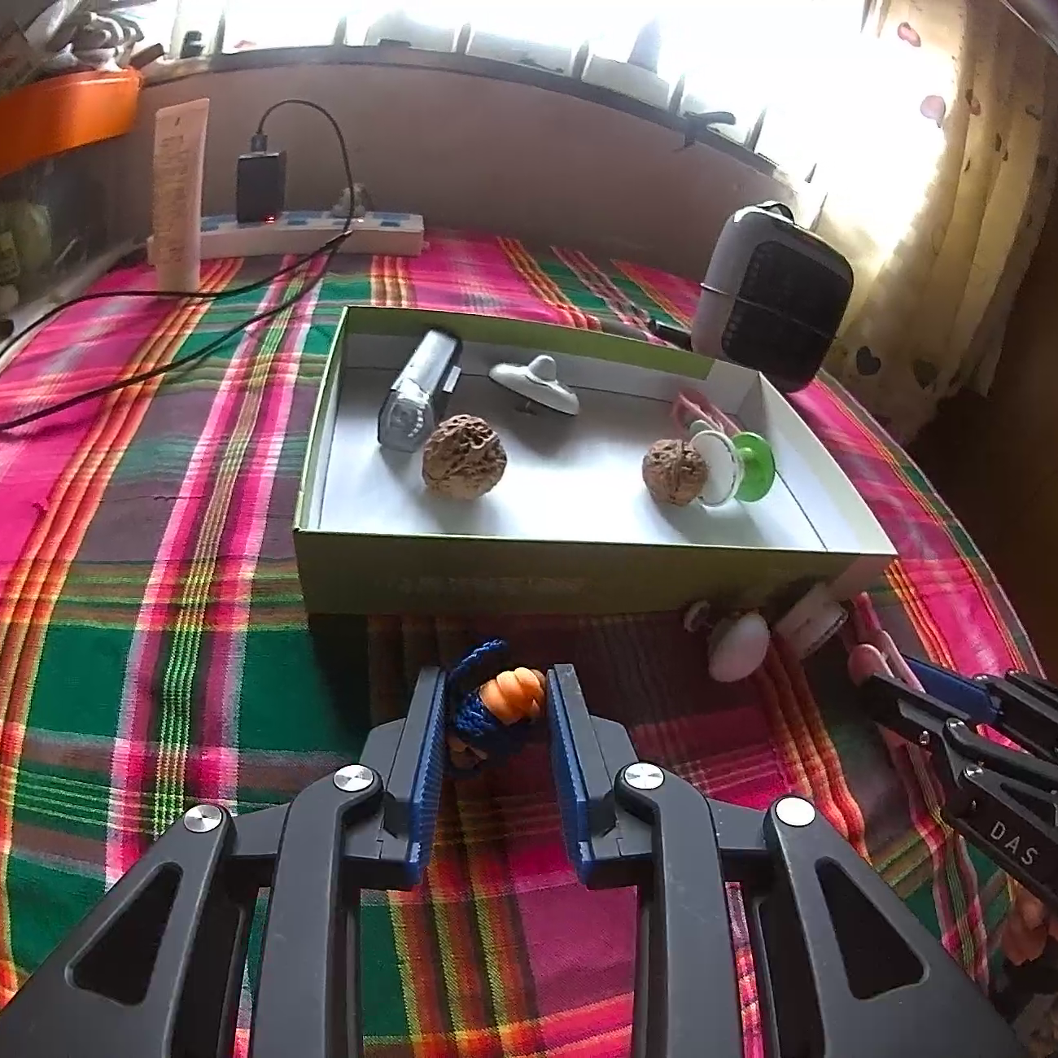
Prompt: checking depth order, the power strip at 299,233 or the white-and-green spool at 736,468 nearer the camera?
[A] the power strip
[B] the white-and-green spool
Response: B

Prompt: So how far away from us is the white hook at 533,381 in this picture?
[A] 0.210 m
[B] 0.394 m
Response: A

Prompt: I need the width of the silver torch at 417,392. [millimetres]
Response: 20 mm

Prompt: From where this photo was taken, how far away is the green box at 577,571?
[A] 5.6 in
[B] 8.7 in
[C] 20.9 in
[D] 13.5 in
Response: A

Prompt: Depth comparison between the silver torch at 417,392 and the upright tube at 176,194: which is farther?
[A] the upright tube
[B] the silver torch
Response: A

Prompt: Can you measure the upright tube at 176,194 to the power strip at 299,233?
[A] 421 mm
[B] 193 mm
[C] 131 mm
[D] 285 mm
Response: C

